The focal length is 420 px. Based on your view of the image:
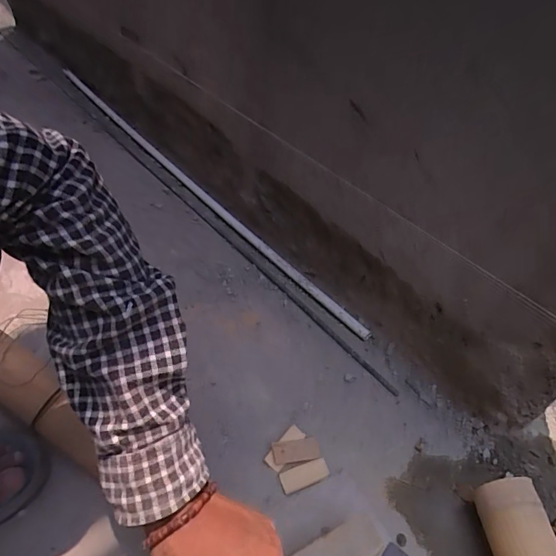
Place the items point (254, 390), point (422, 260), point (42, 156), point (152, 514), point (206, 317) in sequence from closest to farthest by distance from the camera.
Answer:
point (42, 156) → point (152, 514) → point (422, 260) → point (254, 390) → point (206, 317)

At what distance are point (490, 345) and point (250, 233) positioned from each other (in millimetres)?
463

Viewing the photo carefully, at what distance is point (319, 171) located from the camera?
0.572m

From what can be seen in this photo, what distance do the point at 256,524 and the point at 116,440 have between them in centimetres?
11.9

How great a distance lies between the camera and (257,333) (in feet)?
2.214

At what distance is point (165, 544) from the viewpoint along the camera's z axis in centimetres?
28.1

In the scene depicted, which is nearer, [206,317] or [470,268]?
[470,268]

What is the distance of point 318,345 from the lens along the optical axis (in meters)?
0.666

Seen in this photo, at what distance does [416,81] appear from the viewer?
0.522m

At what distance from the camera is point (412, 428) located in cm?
58.1

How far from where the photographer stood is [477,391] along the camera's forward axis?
1.811ft

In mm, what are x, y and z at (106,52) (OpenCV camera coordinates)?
(-421, -553, 1027)

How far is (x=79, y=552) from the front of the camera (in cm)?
44.8

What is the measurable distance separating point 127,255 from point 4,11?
1840 mm

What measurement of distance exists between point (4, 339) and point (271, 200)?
0.451 metres

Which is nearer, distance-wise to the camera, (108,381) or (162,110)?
(108,381)

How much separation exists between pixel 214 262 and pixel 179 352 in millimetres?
479

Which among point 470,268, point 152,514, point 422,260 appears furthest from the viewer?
point 422,260

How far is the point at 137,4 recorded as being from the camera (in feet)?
2.428

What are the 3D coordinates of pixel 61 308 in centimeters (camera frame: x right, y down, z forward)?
(-14.7, 2.0, 28.4)

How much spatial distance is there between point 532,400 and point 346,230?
0.316 m

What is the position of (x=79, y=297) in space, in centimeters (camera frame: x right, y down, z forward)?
(-12.9, 1.2, 27.1)
